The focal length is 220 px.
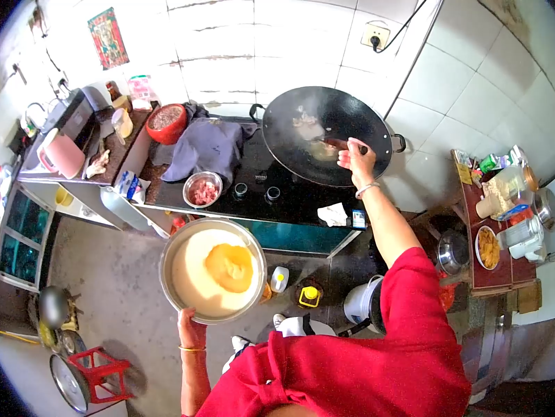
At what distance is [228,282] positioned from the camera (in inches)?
17.56

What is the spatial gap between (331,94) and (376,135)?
21.6 cm

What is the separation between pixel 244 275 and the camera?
1.566 feet

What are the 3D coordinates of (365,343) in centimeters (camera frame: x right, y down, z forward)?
(11.5, 18.1, 22.8)

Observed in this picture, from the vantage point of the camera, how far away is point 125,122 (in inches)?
28.25

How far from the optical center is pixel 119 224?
1195 mm

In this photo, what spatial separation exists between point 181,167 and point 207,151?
0.111m

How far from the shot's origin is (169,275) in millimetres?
424

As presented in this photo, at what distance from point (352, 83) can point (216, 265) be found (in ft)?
2.696

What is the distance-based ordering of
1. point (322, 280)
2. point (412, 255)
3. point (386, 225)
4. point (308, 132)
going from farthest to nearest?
point (322, 280) > point (308, 132) > point (386, 225) > point (412, 255)

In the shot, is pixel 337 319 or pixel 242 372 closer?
pixel 242 372

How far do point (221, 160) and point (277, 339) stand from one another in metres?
0.577

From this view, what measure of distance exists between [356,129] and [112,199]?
1.268m

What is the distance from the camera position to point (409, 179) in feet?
3.408

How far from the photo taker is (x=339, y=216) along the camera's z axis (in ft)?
2.203

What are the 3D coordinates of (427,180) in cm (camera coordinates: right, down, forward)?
(99.5, -18.7, 118.0)

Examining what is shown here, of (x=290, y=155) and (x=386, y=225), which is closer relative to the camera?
(x=386, y=225)

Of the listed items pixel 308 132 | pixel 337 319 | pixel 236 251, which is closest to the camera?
pixel 236 251

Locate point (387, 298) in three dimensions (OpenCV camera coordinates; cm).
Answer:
(17.5, 14.5, 29.1)

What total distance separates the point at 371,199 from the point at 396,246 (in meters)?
0.112

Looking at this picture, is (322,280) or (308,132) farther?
(322,280)

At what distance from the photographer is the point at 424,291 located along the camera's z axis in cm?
23.5

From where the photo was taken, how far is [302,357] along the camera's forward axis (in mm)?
249
